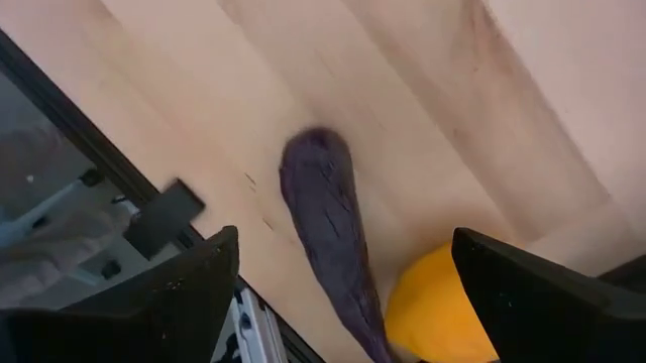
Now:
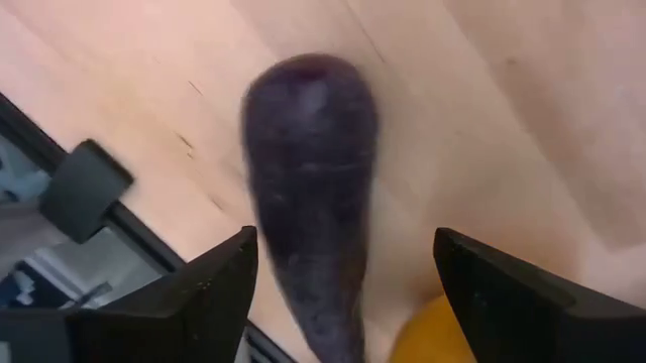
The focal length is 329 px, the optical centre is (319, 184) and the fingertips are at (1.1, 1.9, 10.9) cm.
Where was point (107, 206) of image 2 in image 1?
[180, 227]
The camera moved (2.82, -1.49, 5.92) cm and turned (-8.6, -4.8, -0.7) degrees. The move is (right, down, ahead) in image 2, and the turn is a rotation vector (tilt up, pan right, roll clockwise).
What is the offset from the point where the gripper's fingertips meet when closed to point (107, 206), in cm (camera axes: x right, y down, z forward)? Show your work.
Match in image 1: (180, 227)
Lens distortion: small
With the camera's turn undone = (180, 227) rotated by (8.6, 4.8, 0.7) degrees = (212, 175)
Shift in x = 212 - 107 = 105 px
Pixels from centre = 212 - 319 = -107 px
Depth = (focal length · move right - pixels from centre · move ahead) / shift = (329 · 2.82 - (-107) · 5.92) / 105 = (927.78 - (-633.44)) / 105 = 1561.22 / 105 = 14.9 cm
Right of the camera = (x - centre x) · depth / focal length = (107 - 319) · 14.9 / 329 = -9.6 cm
Down from the camera = (y - centre y) · depth / focal length = (206 - 184) · 14.9 / 329 = 1.0 cm
Offset = (right, down, depth) - fingertips = (-9.6, 1.0, 14.9) - (1.1, 1.9, 10.9) = (-10.7, -0.9, 4.0) cm
Would closing now pinch that exact spot? no
